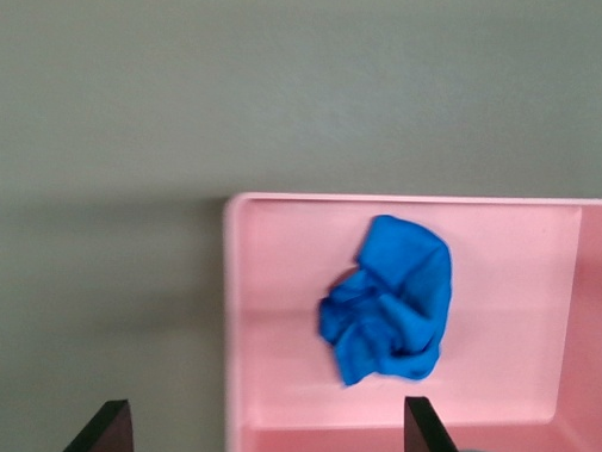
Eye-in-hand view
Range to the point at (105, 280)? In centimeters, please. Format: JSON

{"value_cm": 39.0}

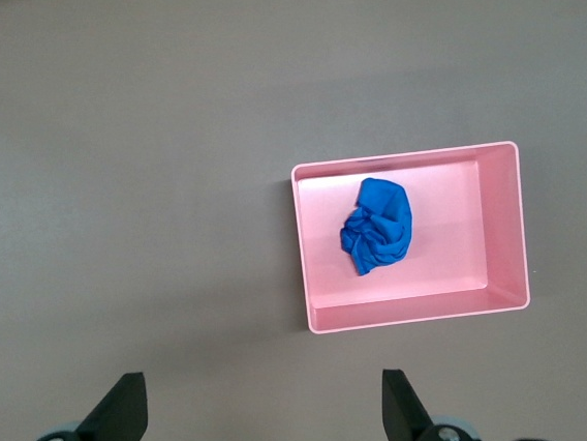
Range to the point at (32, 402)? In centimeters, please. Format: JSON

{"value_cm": 66.0}

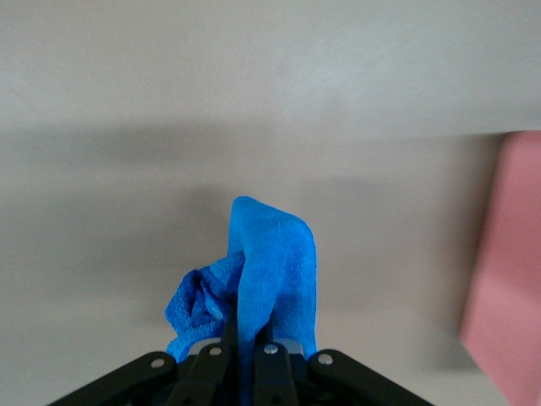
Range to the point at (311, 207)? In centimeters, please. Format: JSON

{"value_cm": 27.3}

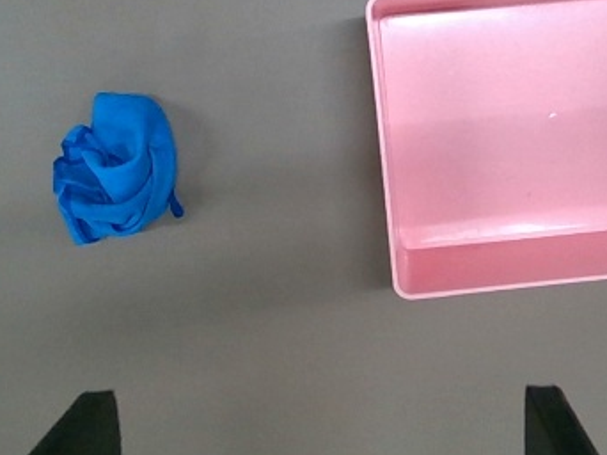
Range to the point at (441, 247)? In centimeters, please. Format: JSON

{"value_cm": 62.7}

